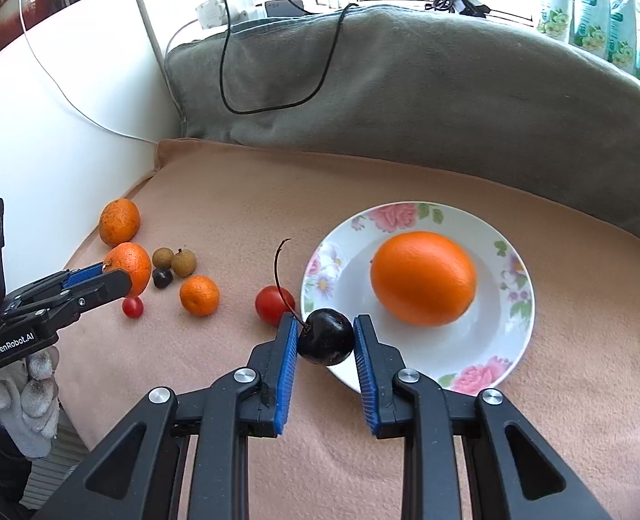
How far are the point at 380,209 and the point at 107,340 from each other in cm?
32.2

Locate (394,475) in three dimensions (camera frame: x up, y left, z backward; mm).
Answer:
(-140, -48, -137)

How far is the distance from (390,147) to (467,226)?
0.124 meters

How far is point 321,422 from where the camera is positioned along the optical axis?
0.559 feet

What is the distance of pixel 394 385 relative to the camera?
77 mm

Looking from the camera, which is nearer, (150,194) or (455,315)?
(455,315)

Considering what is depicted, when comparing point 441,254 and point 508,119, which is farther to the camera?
point 508,119

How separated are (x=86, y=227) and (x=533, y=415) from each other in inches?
24.31

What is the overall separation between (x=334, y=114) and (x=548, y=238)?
10.43 inches

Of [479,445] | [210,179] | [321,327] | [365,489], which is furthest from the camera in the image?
[210,179]

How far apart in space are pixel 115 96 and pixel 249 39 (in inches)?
10.65

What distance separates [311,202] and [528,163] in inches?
9.72

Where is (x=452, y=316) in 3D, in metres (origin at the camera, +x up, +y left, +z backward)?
(-0.037, -0.086, -0.166)

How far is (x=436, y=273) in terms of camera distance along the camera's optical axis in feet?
0.540

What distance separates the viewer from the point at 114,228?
1.019ft

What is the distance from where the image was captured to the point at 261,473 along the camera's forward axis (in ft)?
0.492

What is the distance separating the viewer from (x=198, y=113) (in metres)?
0.410

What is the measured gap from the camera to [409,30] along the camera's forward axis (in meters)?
0.181

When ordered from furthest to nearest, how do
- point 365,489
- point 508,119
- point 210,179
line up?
point 210,179, point 508,119, point 365,489

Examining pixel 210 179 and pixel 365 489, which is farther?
pixel 210 179

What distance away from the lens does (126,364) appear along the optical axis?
0.715 feet

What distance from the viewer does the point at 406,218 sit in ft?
0.806

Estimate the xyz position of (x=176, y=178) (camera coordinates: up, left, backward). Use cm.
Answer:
(13.4, 23.9, -41.0)
